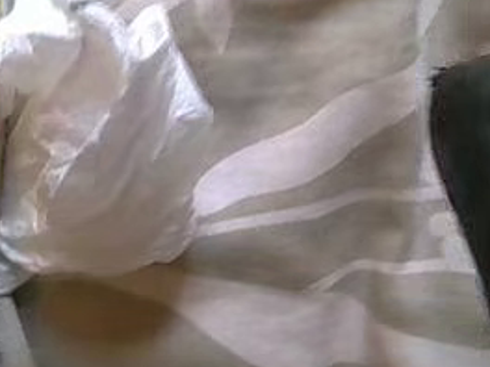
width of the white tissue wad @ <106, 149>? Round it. roughly 0.04 m
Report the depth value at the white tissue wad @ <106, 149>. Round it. Roughly 0.13 m from the viewpoint.
